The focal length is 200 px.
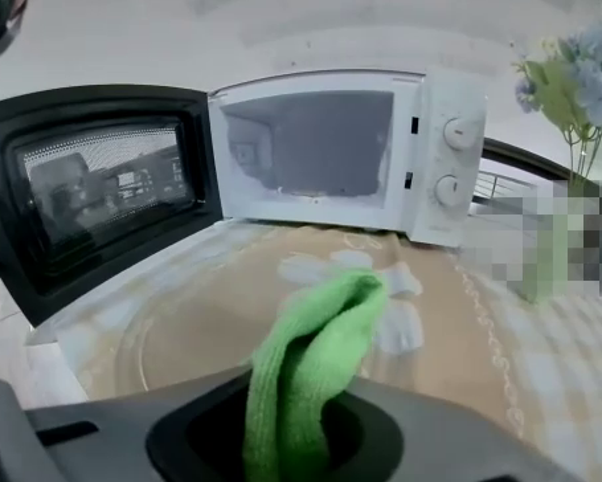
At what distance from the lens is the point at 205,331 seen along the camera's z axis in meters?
0.142

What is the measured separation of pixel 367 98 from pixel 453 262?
0.867ft

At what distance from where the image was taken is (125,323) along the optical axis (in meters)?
0.139

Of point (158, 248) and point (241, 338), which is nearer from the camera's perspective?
point (241, 338)

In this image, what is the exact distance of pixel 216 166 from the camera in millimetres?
338

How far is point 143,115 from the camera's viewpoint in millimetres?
201

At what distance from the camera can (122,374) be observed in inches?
3.70

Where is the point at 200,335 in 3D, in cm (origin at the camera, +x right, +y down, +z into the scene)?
(-8.1, 7.6, 13.7)

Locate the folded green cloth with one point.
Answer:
(311, 338)

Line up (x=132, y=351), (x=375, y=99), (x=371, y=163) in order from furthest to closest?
1. (x=371, y=163)
2. (x=375, y=99)
3. (x=132, y=351)

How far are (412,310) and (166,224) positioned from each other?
0.333 m

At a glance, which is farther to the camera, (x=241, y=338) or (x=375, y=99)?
(x=375, y=99)

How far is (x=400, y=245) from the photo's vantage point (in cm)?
29.5

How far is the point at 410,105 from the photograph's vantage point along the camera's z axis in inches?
9.39

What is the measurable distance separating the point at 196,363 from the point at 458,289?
26.8 centimetres

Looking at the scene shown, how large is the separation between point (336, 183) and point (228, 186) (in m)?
0.265

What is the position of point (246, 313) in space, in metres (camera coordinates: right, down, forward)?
(-0.048, 0.064, 0.164)

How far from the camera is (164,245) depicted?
26.0 centimetres
